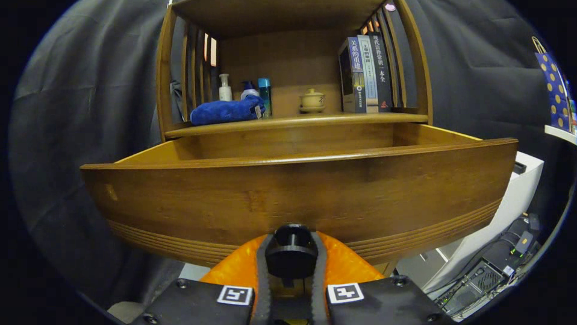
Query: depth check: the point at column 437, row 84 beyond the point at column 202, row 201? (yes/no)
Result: Yes.
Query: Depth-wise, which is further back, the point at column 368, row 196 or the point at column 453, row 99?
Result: The point at column 453, row 99.
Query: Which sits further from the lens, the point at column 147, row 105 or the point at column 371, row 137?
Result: The point at column 147, row 105.
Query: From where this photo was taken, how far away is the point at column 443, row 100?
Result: Around 1.015 m.
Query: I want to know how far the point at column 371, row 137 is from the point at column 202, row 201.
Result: Around 0.387 m.
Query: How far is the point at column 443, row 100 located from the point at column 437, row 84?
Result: Around 0.145 m.
